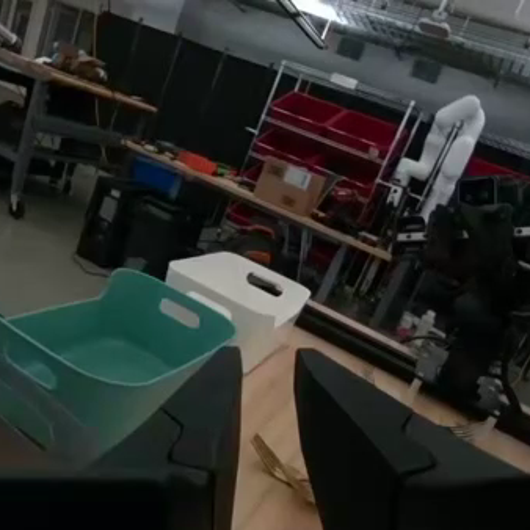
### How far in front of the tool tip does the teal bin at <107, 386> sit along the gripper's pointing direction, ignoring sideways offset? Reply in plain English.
Only counting the approach direction, the teal bin at <107, 386> is forward of the fingertip plane by 18.0 cm.

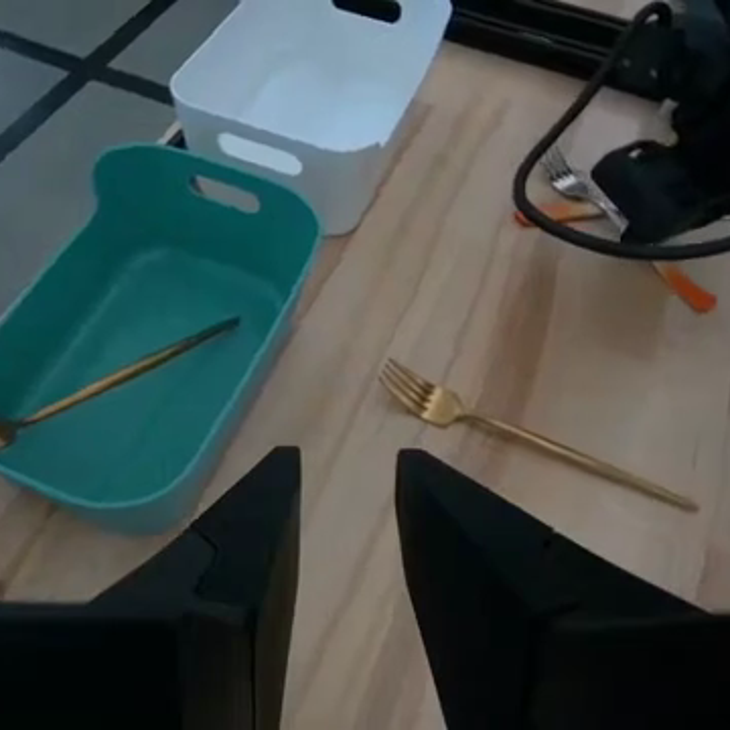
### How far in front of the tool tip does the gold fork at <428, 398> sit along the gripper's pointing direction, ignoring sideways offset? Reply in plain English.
Only counting the approach direction, the gold fork at <428, 398> is forward of the fingertip plane by 26.2 cm.

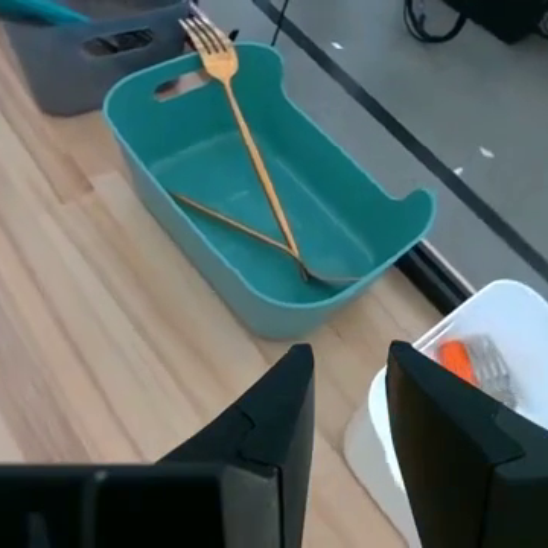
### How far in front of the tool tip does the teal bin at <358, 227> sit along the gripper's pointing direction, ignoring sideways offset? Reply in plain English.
Only counting the approach direction, the teal bin at <358, 227> is forward of the fingertip plane by 27.5 cm.

